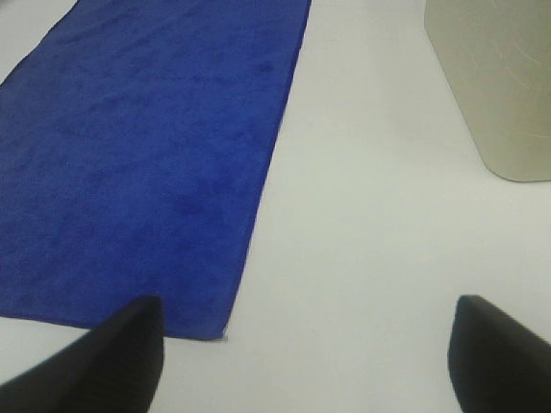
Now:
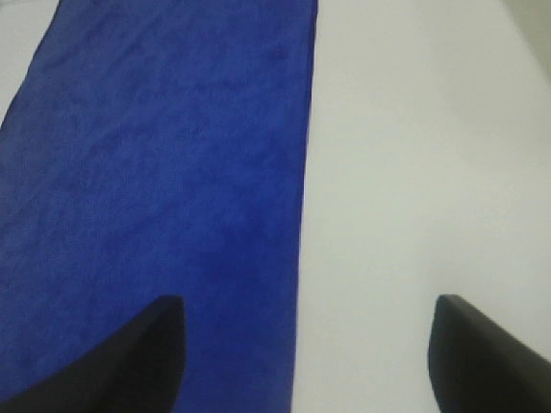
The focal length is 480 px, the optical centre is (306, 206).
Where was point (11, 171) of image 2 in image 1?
[10, 111]
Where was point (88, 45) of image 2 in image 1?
[102, 33]
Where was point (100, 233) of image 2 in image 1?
[85, 168]
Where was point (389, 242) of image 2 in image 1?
[335, 207]
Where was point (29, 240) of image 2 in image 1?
[16, 164]
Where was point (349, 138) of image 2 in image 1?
[313, 133]
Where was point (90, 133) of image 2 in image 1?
[91, 94]
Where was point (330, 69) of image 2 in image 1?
[305, 85]
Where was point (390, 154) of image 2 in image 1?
[345, 148]
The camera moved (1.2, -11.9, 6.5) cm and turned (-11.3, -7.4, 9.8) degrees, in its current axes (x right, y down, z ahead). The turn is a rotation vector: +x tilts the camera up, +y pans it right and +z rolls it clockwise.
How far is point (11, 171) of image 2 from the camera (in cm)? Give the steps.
Same point in image 1: (10, 111)
Lens distortion: small
Corrected for the turn = (10, 111) rotated by (11.3, 7.4, -9.8) degrees = (59, 65)
Parallax in y = 65 - 171 = -106 px
Pixels from centre = 65 - 206 = -141 px
Depth = (focal length × move down - pixels from centre × move ahead) / parallax = (480 × (-11.9) - (-141) × 6.5) / (-106) = (-5712 - (-916.5)) / (-106) = -4795.5 / (-106) = 45.2 cm
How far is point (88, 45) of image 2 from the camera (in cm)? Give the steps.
Same point in image 1: (102, 33)
Lens distortion: small
Corrected for the turn = (102, 33) rotated by (11.3, 7.4, -9.8) degrees = (122, -36)
Parallax in y = -36 - 45 = -81 px
Pixels from centre = -36 - 206 = -242 px
Depth = (focal length × move down - pixels from centre × move ahead) / parallax = (480 × (-11.9) - (-242) × 6.5) / (-81) = (-5712 - (-1573)) / (-81) = -4139 / (-81) = 51.1 cm
